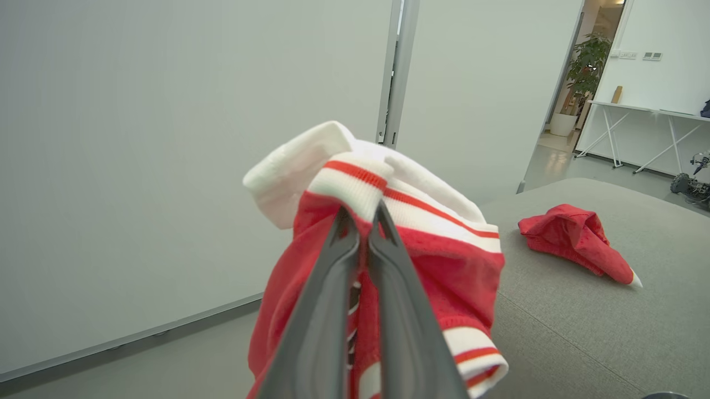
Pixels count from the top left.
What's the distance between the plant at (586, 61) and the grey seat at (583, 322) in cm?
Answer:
495.7 cm
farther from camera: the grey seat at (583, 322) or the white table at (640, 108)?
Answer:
the white table
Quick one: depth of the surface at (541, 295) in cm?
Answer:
43.4 cm
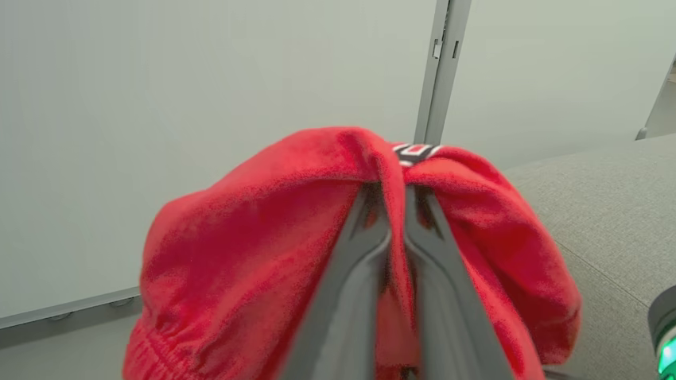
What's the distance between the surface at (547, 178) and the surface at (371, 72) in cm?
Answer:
34.8 cm
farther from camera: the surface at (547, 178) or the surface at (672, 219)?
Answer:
the surface at (547, 178)
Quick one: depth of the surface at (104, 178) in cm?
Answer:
58.8 cm
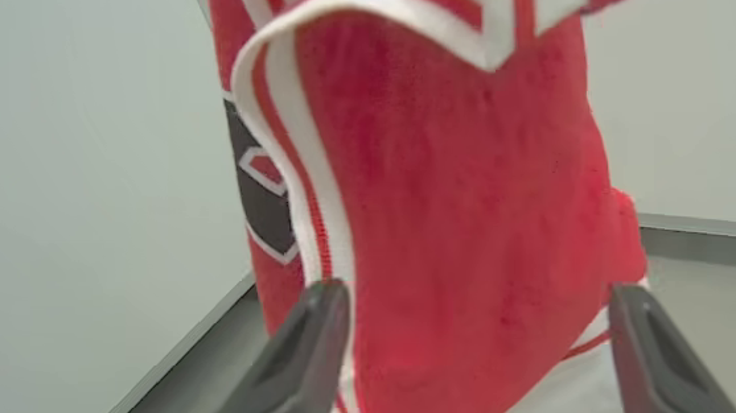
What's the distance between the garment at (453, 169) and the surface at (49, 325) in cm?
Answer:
61.1 cm
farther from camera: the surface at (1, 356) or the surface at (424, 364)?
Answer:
the surface at (1, 356)
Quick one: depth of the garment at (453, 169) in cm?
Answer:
15.1 cm
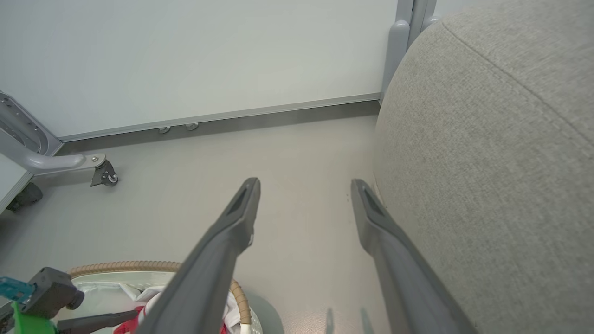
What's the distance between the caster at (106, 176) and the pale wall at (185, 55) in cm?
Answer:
36.8 cm
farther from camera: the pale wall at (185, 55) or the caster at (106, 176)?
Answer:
the caster
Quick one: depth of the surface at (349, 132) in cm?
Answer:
59.3 cm
